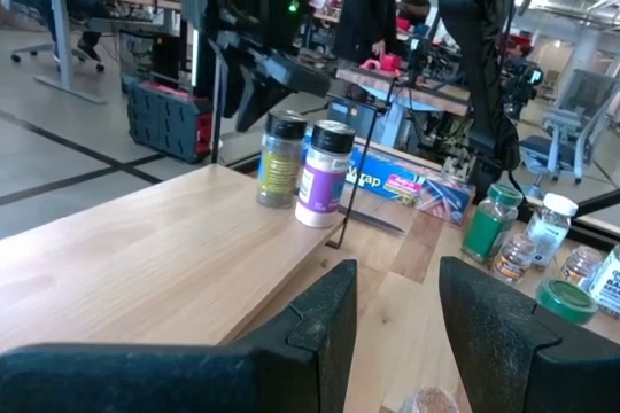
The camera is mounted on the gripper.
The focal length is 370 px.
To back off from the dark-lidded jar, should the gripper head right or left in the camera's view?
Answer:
right
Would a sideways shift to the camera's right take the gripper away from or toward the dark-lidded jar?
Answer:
away from
